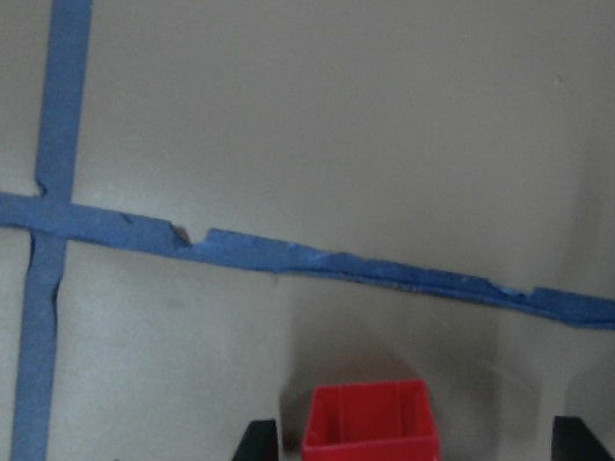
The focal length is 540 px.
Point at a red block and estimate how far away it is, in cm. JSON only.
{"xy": [373, 446], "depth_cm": 12.1}
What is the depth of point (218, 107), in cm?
14.1
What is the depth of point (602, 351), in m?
0.152
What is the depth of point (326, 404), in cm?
14.0
